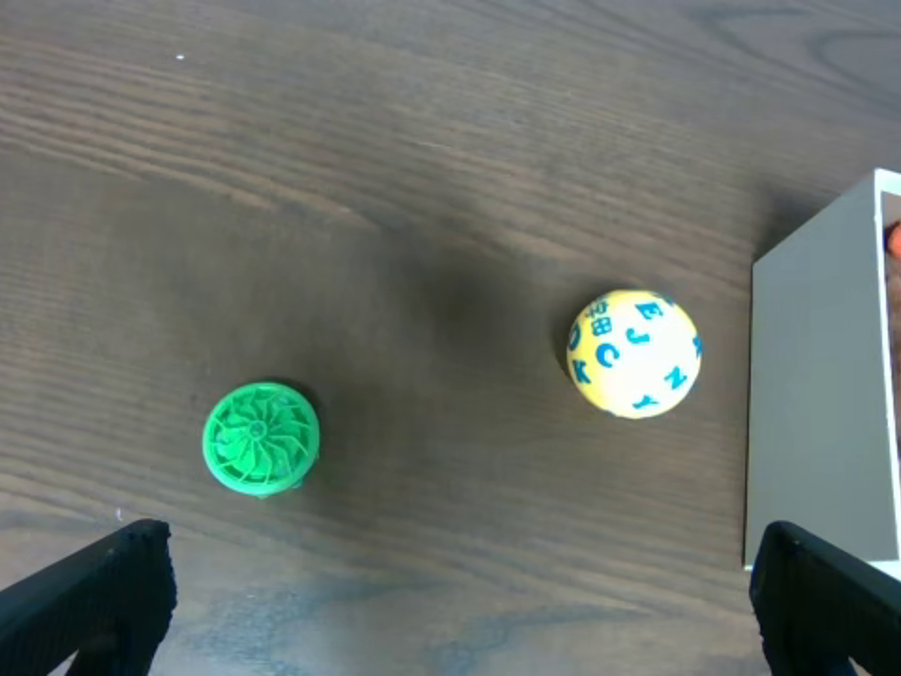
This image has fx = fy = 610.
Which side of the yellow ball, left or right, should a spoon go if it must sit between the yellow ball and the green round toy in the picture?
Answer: Left.
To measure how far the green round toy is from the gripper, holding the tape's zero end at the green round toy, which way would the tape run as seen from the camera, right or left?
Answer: Right.
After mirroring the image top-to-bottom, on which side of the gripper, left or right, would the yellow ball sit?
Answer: Right.
